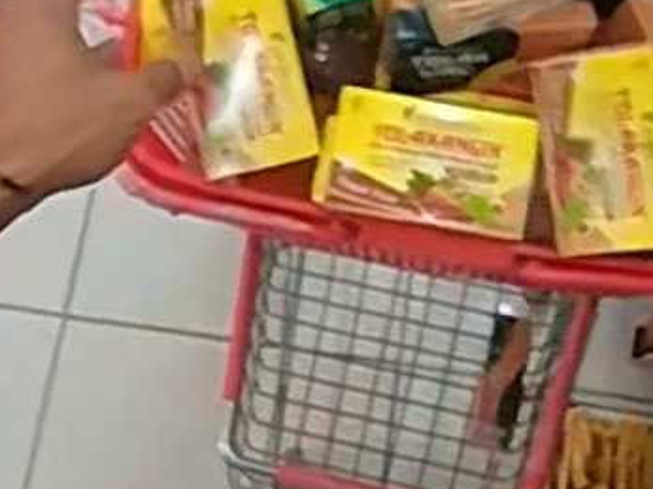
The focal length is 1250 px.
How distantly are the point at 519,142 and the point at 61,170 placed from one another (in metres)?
0.24

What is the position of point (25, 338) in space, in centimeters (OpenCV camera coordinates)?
(-35.9, 11.2, 149.2)

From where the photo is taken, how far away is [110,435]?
149.9 cm

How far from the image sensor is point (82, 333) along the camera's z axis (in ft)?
4.92

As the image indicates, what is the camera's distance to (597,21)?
2.119ft

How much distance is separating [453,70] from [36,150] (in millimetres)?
237

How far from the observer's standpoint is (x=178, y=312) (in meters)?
1.50

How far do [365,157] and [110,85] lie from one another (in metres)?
0.15

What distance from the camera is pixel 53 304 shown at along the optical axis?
149.3 cm

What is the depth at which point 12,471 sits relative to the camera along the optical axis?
1.49m

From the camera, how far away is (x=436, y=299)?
3.811ft

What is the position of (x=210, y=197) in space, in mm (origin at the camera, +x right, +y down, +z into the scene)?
(-64, -26, 689)

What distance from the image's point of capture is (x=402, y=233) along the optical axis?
676 millimetres

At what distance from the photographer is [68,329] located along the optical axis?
1.50m

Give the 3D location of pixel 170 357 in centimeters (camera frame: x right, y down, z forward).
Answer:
(-18.7, 13.5, 150.1)

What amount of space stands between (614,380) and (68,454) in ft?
2.13

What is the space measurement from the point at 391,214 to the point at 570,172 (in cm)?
9.5
